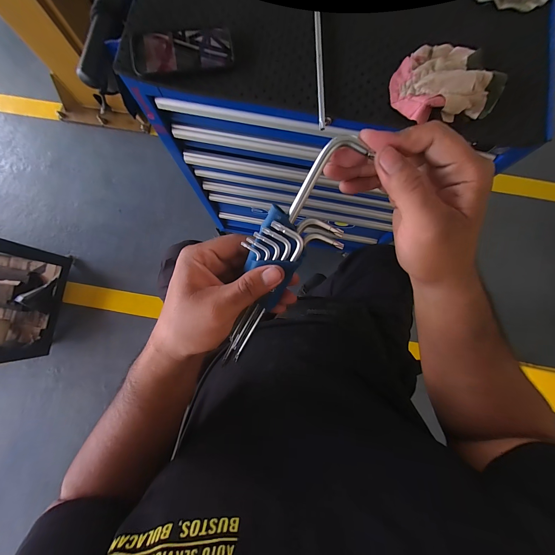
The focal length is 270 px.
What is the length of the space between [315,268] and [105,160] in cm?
130.5

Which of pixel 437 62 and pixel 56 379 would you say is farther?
pixel 56 379

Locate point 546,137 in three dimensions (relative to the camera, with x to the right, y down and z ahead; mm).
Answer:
(406, -211, 408)

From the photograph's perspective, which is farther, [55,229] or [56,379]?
[55,229]

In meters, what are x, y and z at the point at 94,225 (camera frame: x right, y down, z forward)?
(-0.982, -0.282, 1.454)

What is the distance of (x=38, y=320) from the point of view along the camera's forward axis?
1248 millimetres

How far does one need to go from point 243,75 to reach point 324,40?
0.476ft

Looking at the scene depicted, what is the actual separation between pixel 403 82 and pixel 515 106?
0.17m

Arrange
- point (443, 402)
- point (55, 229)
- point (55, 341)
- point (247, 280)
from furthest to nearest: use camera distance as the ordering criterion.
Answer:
point (55, 229)
point (55, 341)
point (443, 402)
point (247, 280)

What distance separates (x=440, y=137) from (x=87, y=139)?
1931 mm

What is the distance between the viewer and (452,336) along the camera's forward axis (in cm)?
23.7

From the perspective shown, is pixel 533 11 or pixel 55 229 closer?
pixel 533 11

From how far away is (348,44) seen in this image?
1.453 feet

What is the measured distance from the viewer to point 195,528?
17.9 cm

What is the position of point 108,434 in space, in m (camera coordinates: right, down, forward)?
(-0.164, 0.153, 0.262)

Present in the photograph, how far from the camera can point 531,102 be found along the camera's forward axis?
0.42 meters

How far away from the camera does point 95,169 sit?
149.1 centimetres

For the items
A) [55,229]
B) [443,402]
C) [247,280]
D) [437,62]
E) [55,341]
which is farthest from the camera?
[55,229]

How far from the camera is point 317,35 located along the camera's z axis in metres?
0.43

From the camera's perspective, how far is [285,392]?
0.29 metres

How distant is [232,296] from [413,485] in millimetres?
200

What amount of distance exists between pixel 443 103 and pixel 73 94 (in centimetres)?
184.4

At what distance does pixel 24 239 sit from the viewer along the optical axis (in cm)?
139.0
